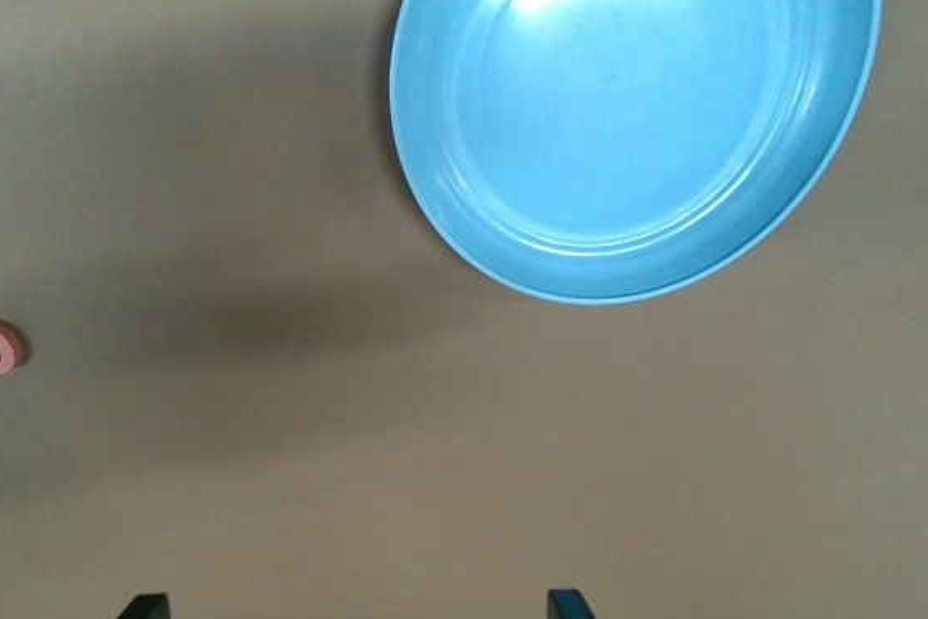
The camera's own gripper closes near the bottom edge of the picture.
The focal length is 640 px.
> Work out how much the end effector should move sideways and vertically to point at the blue plate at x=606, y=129. Round it. Spell it out.
right eleven centimetres, up fifteen centimetres
> How much does the wrist need to advance for the fingertips to be even with the blue plate? Round it. Spell it out.
fifteen centimetres
